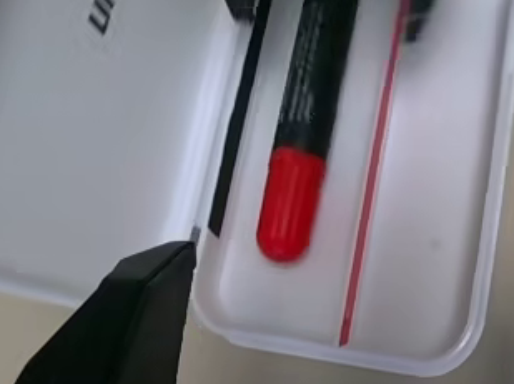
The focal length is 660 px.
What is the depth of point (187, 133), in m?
0.207
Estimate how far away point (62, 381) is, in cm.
8.3
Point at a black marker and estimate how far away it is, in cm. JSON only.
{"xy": [311, 65], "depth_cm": 20.8}
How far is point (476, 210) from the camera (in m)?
0.199
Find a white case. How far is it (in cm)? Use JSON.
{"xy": [436, 295], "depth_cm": 19.5}
